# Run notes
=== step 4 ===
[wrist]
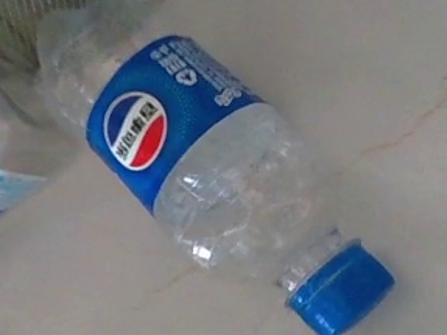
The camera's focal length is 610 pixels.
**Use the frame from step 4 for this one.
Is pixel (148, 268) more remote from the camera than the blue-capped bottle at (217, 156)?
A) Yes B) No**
A)

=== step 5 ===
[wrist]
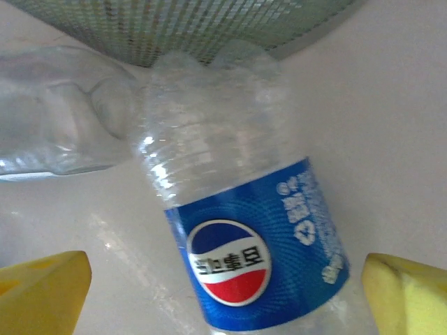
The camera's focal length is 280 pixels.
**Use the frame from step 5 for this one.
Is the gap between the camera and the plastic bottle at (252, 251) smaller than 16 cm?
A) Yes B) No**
A)

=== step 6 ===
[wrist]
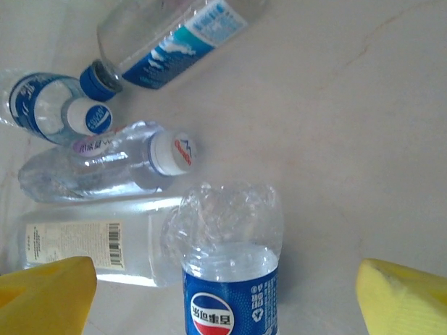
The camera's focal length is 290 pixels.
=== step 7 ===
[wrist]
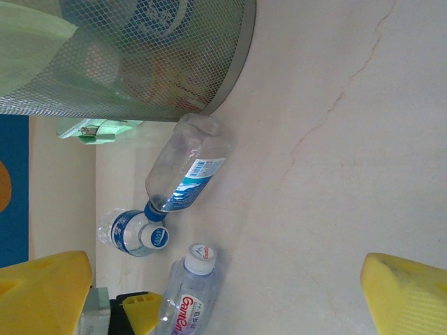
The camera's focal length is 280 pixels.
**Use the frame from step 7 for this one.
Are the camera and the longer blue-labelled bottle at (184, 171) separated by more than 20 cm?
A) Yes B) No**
A)

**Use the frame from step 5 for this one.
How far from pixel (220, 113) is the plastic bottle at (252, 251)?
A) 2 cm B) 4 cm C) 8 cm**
B)

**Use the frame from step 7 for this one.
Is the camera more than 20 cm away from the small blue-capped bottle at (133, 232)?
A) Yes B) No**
A)

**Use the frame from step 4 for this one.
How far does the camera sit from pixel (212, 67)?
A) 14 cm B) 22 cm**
B)

